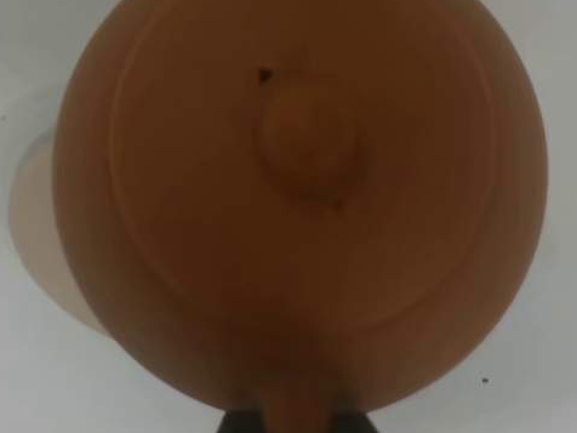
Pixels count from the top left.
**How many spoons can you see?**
There are no spoons in view.

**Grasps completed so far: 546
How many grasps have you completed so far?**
546 grasps

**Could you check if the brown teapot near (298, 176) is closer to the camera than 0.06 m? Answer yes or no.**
no

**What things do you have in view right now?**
a round brown pot with a knob, a flat cream disc, a white surface

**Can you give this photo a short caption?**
Round brown pot seen from above

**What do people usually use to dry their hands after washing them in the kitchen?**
a towel

